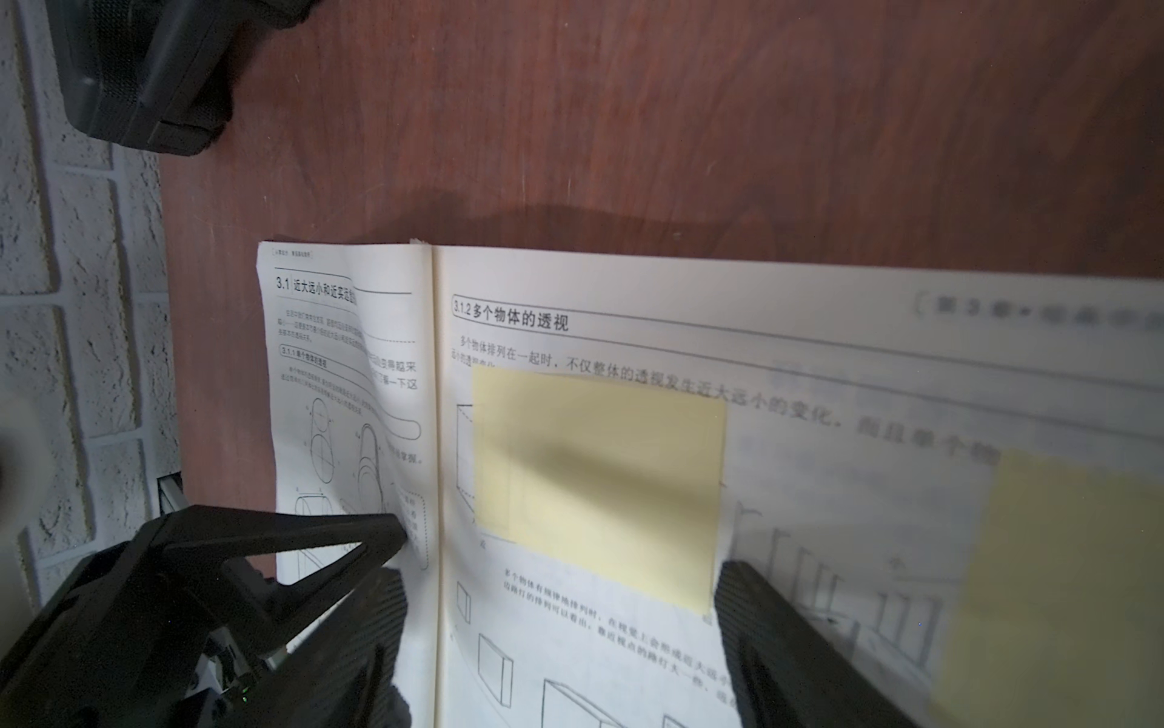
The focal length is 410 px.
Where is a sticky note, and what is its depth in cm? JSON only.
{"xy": [596, 458], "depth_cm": 11.8}
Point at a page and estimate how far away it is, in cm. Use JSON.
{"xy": [353, 456], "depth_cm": 20.8}
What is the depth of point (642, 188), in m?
0.11
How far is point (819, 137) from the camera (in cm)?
8.8
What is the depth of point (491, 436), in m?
0.14
